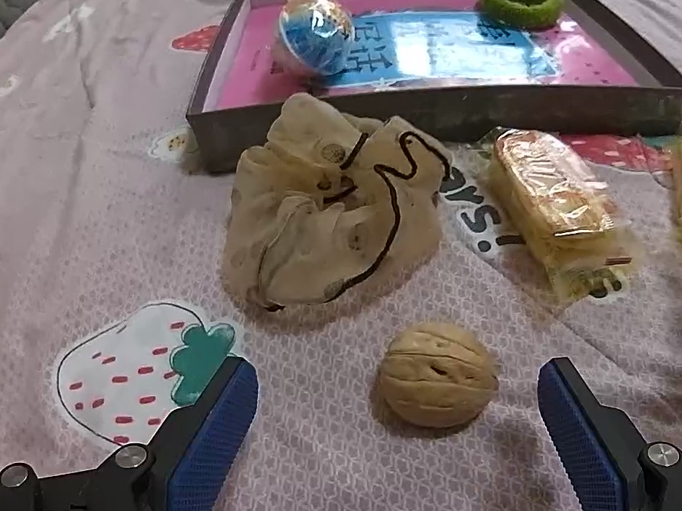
If the arm picks up the beige drawstring pouch and sets it down on the walnut, is its sideways motion in the image rightward? yes
A tray lid slides in from the camera's right side. Which is hidden first: the blue foil ball or the biscuit pack? the biscuit pack
If something struck the biscuit pack on its left as seen in the photo, would the biscuit pack move toward the edge or the middle of the frame? the edge
If an ultrasonic sensor beside the lens pinged both, which echo would return last: the blue foil ball or the walnut? the blue foil ball
If the gripper were directly over the walnut but should be over the blue foil ball, which way should it shift to correct the error, right or left? left
